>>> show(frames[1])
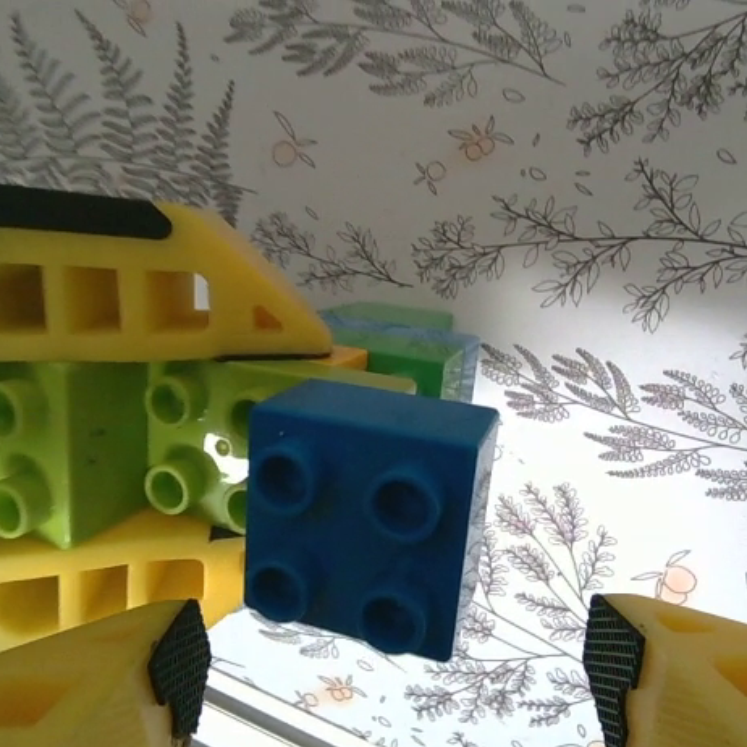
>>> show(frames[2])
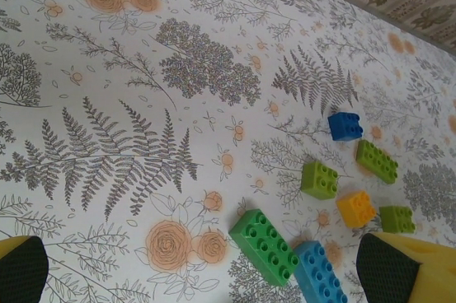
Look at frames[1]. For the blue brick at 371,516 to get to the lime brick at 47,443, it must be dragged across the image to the left.
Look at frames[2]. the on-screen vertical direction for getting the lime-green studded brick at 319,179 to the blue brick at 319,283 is down
